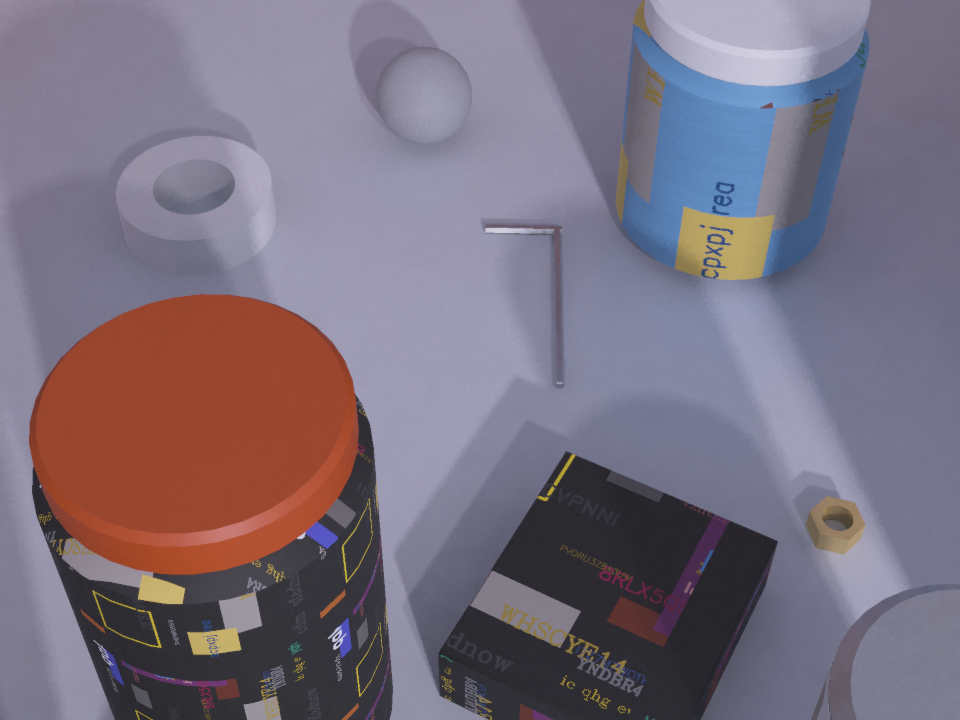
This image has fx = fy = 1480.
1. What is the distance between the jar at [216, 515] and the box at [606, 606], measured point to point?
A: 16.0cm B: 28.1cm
A: 16.0cm
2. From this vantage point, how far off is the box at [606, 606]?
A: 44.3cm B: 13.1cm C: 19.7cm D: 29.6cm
A: 44.3cm
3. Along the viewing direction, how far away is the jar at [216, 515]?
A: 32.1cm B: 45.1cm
A: 32.1cm
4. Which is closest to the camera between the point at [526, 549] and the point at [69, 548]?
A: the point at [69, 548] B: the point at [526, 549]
A: the point at [69, 548]
